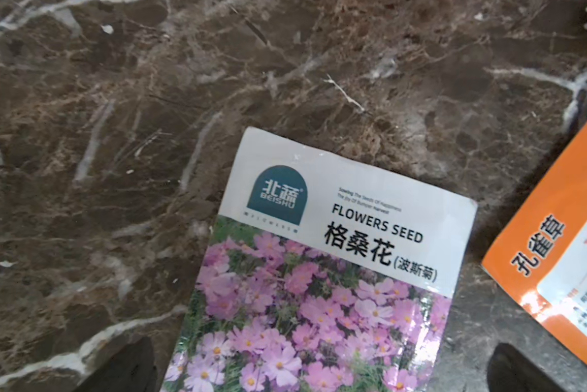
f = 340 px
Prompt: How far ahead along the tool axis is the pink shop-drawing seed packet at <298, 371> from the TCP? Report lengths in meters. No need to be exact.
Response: About 0.04 m

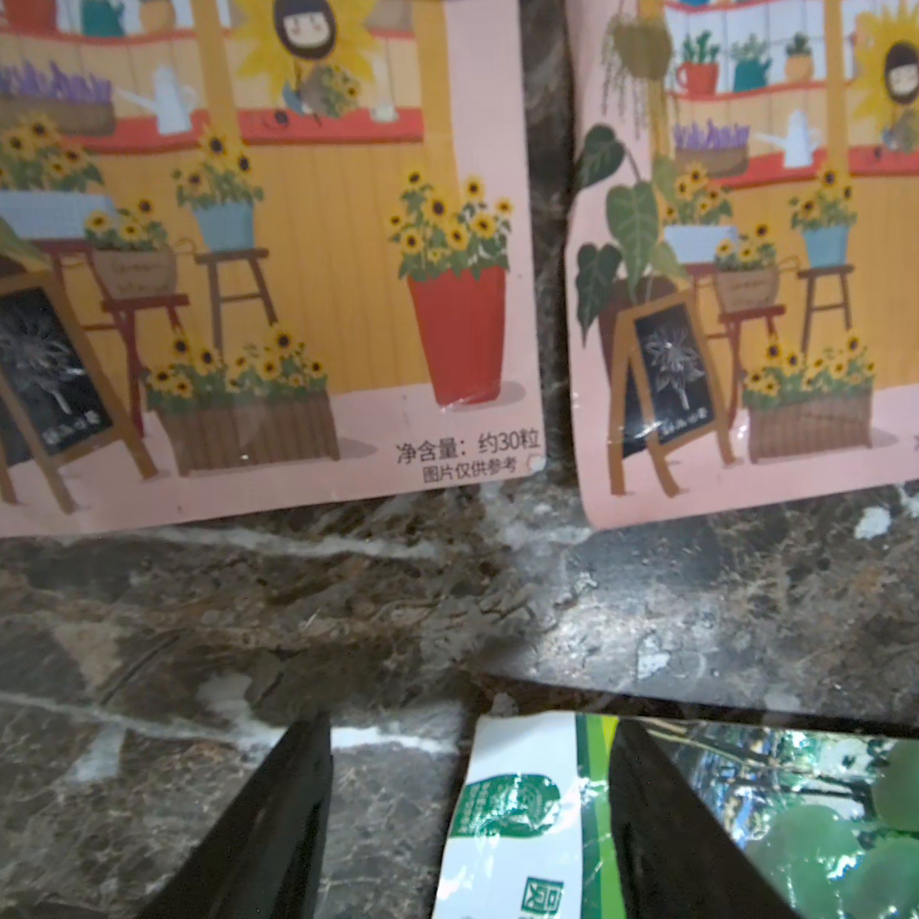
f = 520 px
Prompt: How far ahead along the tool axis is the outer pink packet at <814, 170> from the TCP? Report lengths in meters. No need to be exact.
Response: About 0.06 m

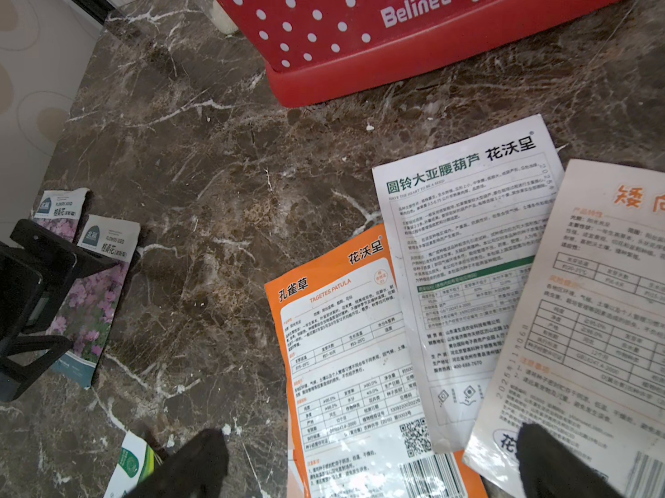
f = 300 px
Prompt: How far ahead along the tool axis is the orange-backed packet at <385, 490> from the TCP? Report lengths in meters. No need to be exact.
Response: About 0.04 m

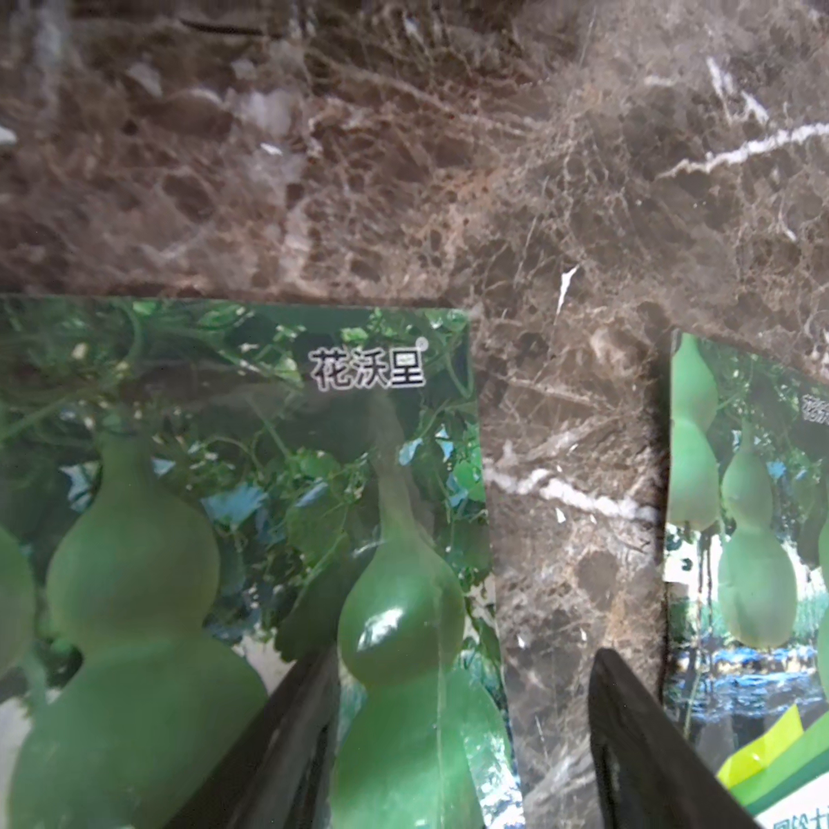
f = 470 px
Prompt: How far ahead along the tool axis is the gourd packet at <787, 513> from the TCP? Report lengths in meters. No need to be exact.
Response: About 0.08 m

